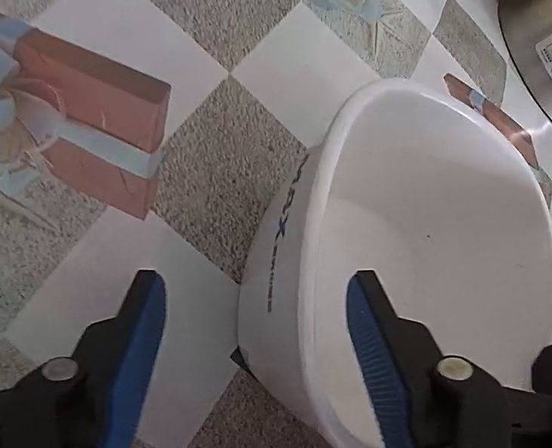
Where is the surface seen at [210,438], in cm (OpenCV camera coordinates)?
(-2.0, 7.1, 13.9)

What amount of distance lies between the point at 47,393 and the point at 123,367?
1.6cm

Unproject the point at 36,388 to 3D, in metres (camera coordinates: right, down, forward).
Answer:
(-0.042, 0.030, 0.071)

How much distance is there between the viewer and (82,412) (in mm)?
72

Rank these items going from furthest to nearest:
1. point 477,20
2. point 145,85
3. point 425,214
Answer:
point 477,20, point 425,214, point 145,85

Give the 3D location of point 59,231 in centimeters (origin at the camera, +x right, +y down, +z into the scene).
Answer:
(-6.5, 0.4, 12.9)

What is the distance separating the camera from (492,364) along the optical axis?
0.148 m

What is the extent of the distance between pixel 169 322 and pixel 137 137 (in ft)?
0.201

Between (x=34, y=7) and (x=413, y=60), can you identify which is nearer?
(x=34, y=7)

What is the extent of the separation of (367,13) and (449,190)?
0.366 feet

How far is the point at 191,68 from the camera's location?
0.161m

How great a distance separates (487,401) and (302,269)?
0.045m

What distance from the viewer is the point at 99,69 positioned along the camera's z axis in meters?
0.143

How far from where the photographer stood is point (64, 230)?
0.425ft

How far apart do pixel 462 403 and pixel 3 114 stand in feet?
0.476

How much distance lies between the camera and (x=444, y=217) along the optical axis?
6.82 inches

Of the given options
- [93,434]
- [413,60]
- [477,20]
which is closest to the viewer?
[93,434]

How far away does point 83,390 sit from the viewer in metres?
0.075

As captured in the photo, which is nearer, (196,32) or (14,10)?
(14,10)

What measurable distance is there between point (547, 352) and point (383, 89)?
0.329 ft

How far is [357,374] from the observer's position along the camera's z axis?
170 millimetres

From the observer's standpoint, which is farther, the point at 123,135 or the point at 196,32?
the point at 196,32

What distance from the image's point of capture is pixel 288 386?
0.348 feet
